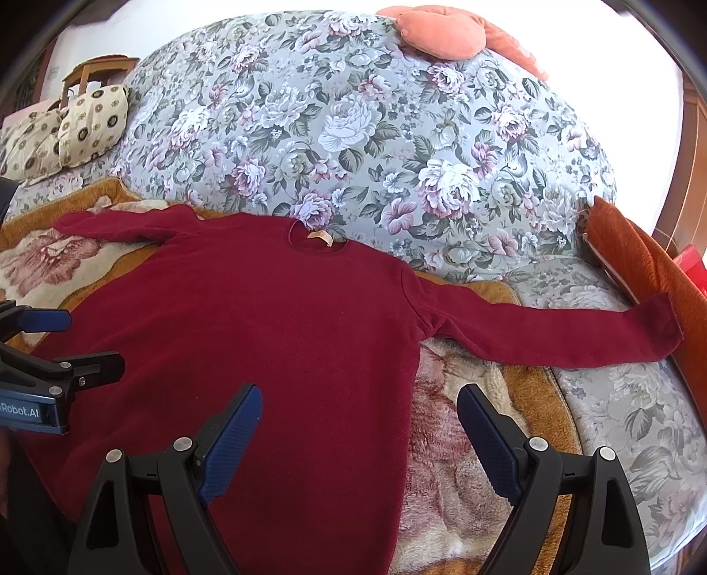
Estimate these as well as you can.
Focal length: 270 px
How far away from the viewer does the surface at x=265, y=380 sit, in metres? 0.201 metres
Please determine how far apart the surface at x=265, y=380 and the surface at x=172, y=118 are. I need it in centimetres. 69.5 centimetres
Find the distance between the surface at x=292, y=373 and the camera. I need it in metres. 0.214 metres
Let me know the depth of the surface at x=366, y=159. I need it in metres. 0.442 metres
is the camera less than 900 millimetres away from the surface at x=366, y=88 Yes
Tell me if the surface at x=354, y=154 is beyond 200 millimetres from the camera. Yes
